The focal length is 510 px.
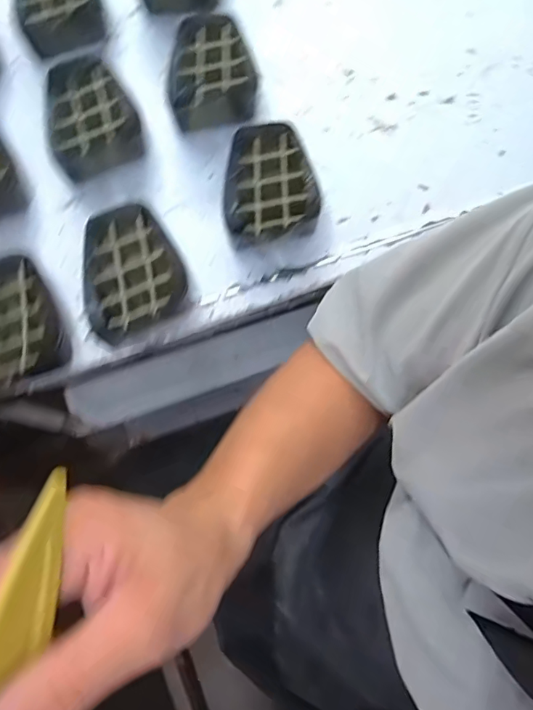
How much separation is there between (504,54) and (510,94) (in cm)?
4.9

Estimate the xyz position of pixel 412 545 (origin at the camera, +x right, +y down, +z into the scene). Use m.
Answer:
(0.103, 0.135, 0.362)

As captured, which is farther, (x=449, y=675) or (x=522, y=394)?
(x=449, y=675)

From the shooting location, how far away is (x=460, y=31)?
0.515 m

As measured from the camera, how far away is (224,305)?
1.433 feet

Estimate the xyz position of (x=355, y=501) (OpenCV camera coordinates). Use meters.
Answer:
(0.088, 0.145, 0.505)

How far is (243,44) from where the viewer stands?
1.578 ft

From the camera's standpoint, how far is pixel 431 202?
46.8cm

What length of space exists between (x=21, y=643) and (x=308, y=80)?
1.645ft

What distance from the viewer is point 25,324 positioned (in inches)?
15.74

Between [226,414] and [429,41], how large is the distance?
2.263 ft

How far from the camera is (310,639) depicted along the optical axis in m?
0.473

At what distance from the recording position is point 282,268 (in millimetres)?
448

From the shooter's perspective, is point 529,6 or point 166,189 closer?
point 166,189

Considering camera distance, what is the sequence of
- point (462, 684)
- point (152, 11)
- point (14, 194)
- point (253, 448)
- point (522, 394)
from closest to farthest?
point (522, 394)
point (253, 448)
point (462, 684)
point (14, 194)
point (152, 11)

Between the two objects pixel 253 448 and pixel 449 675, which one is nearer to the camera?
pixel 253 448

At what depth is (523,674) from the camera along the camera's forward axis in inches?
10.12

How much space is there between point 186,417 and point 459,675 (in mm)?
714

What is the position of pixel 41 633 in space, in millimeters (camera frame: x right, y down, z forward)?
(-73, 90, 165)

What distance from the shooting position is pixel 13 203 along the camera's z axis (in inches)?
17.59

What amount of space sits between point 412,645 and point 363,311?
234 millimetres

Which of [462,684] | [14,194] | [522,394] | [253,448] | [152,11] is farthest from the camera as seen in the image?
[152,11]

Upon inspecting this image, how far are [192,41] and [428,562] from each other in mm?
493
